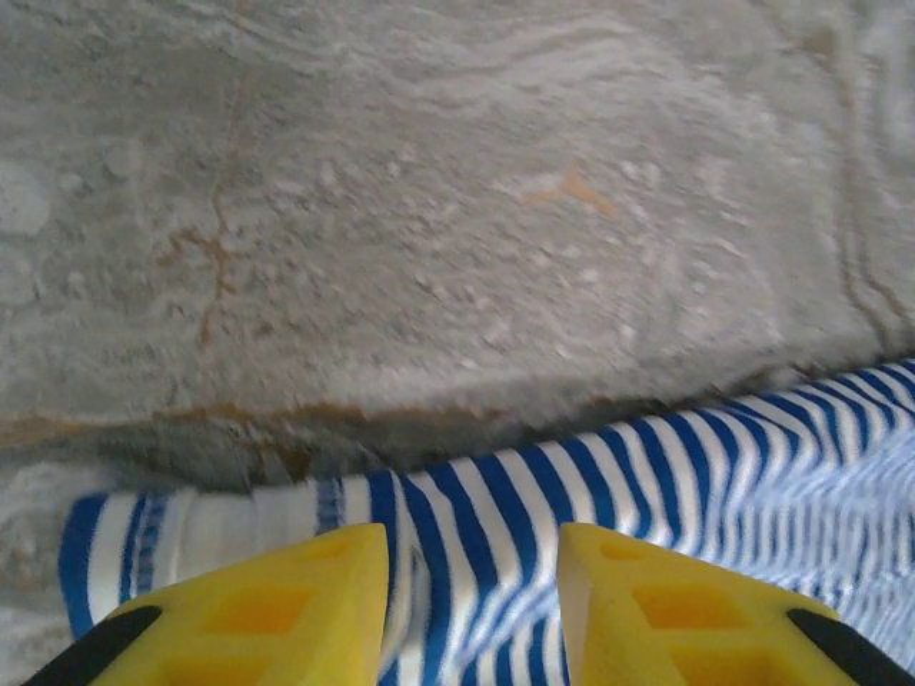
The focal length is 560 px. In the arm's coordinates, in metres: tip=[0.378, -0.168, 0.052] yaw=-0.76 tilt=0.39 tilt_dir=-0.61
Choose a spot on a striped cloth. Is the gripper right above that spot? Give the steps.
Striped cloth: at (787, 489)
Spot straight below the gripper: (439, 496)
Error right in the picture: about 0.093 m
Error up in the picture: about -0.023 m
Picture right, in the arm's axes = (cos(yaw), sin(yaw)) = (cos(-0.76), sin(-0.76)) = (0.725, -0.689)
Picture up, in the arm's axes = (-sin(yaw), cos(yaw)) = (0.689, 0.725)
Move = error right * picture right + error up * picture up = 0.093 * (0.725, -0.689) + (-0.023) * (0.689, 0.725) = (0.052, -0.081) m
Goal = tip + move = (0.378, -0.168) + (0.052, -0.081) = (0.430, -0.249) m
Length of the move = sqrt(0.052^2 + (-0.081)^2) = 0.096 m
Lined up (within 0.02 m)? 0.096 >= 0.02, so no
